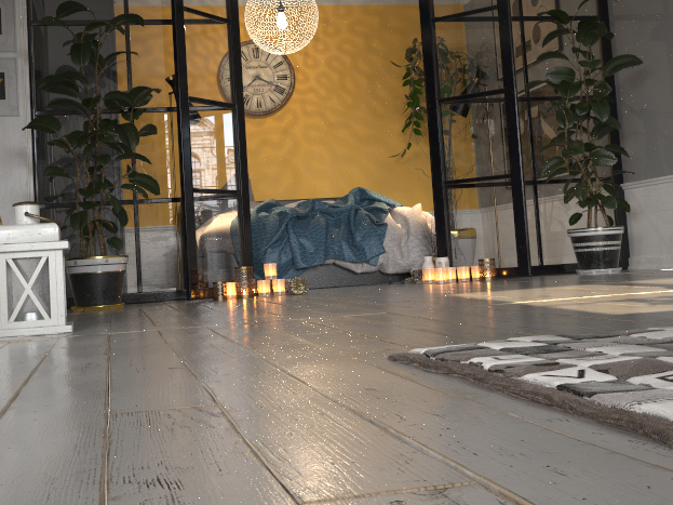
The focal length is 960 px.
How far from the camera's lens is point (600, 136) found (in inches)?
253

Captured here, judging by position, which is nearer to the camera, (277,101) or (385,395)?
(385,395)

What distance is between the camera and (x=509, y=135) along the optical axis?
6140 mm

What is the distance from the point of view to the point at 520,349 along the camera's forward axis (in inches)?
64.5

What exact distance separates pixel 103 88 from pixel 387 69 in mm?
3831

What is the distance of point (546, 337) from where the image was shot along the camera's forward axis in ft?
6.01

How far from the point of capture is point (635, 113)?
6.52 meters

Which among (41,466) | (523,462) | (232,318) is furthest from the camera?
(232,318)

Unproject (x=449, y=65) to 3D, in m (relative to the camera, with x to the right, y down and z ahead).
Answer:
(0.76, -1.25, 6.36)

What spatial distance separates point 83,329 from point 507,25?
12.3 ft

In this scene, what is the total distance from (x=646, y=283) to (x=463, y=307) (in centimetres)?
134

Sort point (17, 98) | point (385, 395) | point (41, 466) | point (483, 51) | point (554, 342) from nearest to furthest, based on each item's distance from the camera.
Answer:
point (41, 466) < point (385, 395) < point (554, 342) < point (17, 98) < point (483, 51)

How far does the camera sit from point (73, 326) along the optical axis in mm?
3792

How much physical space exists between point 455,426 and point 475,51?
17.8 ft

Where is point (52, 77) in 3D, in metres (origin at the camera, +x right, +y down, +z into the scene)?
(-1.67, -1.03, 5.53)

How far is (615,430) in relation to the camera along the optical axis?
104cm

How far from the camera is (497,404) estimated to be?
4.08 ft

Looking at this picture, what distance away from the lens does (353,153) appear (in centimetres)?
906

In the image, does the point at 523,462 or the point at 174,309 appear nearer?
the point at 523,462

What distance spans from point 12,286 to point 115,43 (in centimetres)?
298

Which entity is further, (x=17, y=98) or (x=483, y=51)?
(x=483, y=51)

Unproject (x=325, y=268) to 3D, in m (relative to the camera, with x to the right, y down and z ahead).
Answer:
(-0.08, 0.11, 6.76)

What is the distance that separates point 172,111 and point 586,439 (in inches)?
210
